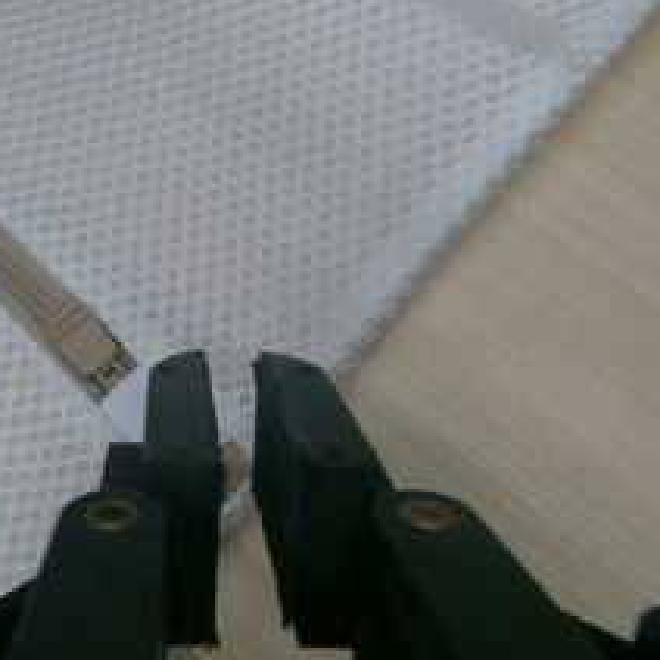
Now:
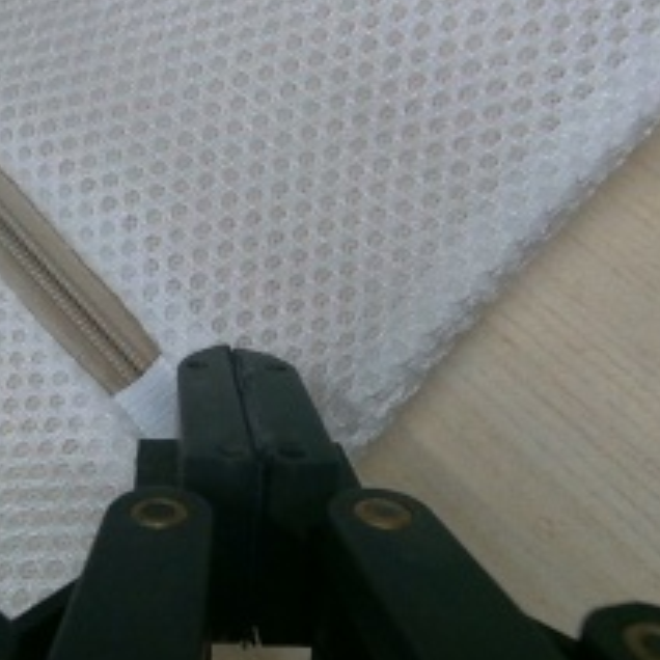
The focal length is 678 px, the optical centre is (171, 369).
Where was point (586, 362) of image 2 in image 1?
[487, 348]
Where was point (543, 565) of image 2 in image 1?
hidden
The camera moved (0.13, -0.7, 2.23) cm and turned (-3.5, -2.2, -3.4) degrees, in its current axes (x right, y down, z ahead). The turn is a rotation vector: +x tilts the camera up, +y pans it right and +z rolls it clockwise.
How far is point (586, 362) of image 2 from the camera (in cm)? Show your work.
In image 1: (487, 348)
Lens distortion: small
With the camera's turn undone = (487, 348) rotated by (3.5, 2.2, 3.4) degrees = (522, 326)
Shift in x = 522 - 586 = -64 px
Pixels from centre = 522 - 171 = 351 px
Depth = (focal length * move right - pixels from centre * move ahead) / shift = (678 * 0.13 - 351 * 2.23) / (-64) = (88.14 - 782.73) / (-64) = -694.59 / (-64) = 10.9 cm
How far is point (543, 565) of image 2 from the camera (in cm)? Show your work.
In image 1: hidden, so can't triangulate
Depth: about 10.2 cm
